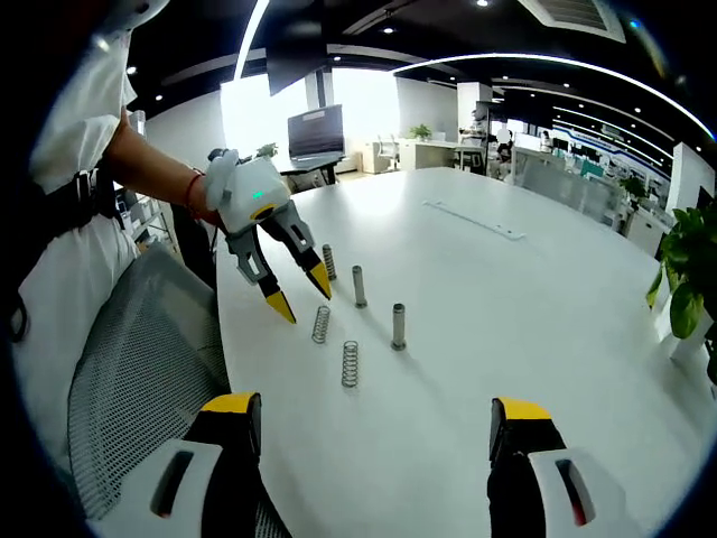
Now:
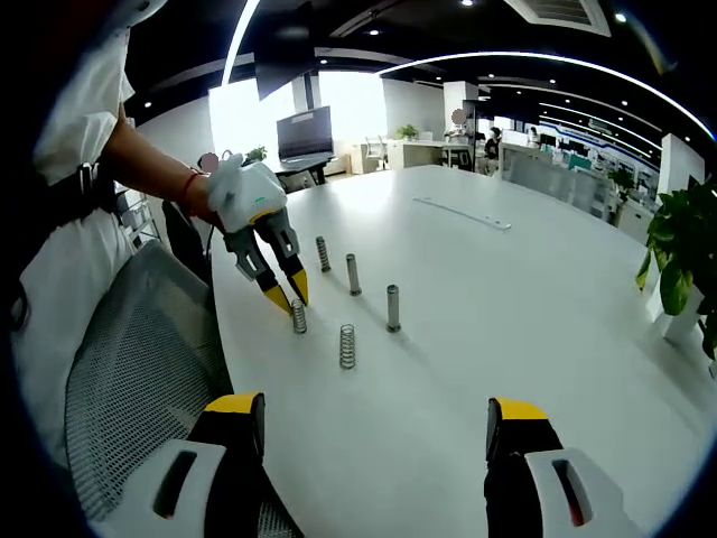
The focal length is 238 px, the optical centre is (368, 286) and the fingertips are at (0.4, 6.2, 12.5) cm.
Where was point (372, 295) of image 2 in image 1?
[378, 309]
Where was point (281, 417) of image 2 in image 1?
[282, 428]
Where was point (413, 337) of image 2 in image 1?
[419, 356]
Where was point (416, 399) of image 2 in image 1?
[417, 419]
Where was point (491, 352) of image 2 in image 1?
[495, 372]
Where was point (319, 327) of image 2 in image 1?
[323, 339]
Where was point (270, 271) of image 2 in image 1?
[272, 276]
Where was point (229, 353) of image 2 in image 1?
[228, 356]
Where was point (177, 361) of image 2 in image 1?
[179, 365]
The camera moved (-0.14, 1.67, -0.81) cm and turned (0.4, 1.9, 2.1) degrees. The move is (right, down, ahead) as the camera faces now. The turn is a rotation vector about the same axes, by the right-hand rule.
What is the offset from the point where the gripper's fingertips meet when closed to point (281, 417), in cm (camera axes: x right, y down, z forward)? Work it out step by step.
In image 1: (282, 428)
Lens distortion: too large to triangulate
Depth by eye: about 18.8 cm
Right of the camera: about -8.2 cm
Down from the camera: about 12.3 cm
From the fingertips = (right, down, depth) - fingertips = (-8.2, 12.3, 18.8) - (0.4, 6.2, 12.5) = (-8.6, 6.1, 6.3) cm
Would the fingertips close on that exact spot? no
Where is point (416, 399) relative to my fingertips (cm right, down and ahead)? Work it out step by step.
In image 1: (417, 419)
Lens distortion: too large to triangulate
Depth by eye: about 19.8 cm
Right of the camera: about 4.3 cm
Down from the camera: about 10.4 cm
From the fingertips = (right, down, depth) - fingertips = (4.3, 10.4, 19.8) - (0.4, 6.2, 12.5) = (3.9, 4.2, 7.3) cm
Would the fingertips close on that exact spot? no
